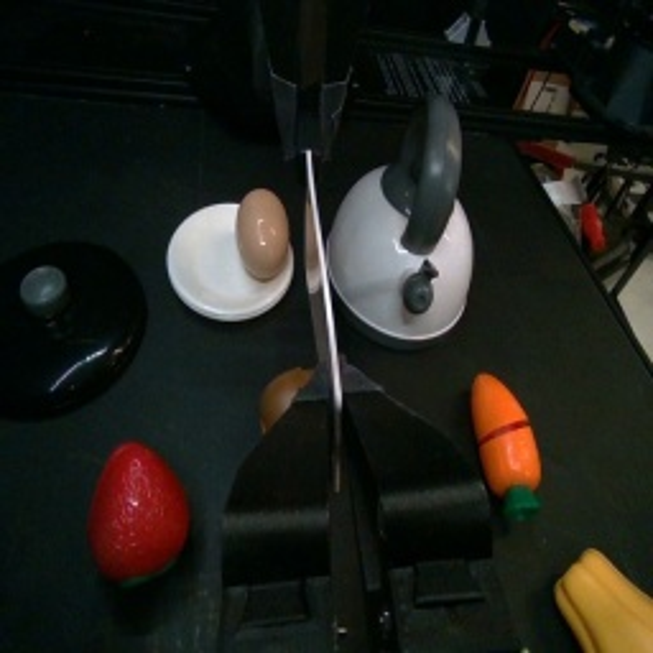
A grasp on the brown egg requires a jaw opening of about 0.043 metres.
Comparing how far the red strawberry and the brown egg are from the camera, the farther is the brown egg.
The distance from the camera to the white kettle is 0.304 metres.
Comparing the small white plate with the round black lid, the nearer to the camera is the round black lid.
